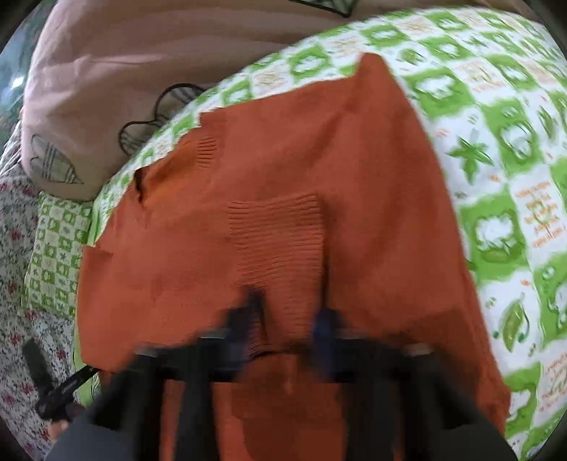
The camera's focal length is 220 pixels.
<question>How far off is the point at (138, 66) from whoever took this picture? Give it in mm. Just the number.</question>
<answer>175</answer>
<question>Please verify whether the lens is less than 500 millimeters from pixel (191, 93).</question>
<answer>Yes</answer>
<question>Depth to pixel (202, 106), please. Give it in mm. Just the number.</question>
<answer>221</answer>
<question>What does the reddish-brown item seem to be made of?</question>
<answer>It seems to be made of woven or knitted fabric.</answer>
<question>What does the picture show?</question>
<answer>A rust-coloured garment lies on green and white patterned bedding, with blurry dark gripper fingers in the foreground and a pale pinkish cushion-like item behind it.</answer>
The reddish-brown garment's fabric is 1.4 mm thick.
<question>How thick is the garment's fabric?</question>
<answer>1.4 mm thick</answer>
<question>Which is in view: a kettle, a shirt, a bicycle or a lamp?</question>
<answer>Shirt</answer>
